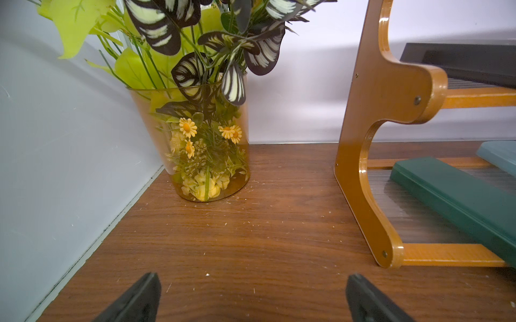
The side offset from the fingertips to the teal case located at column 459, row 205 works out to 0.229 m right.
Along the tool axis, the teal case located at column 459, row 205 sits beyond the tool tip by 0.106 m.
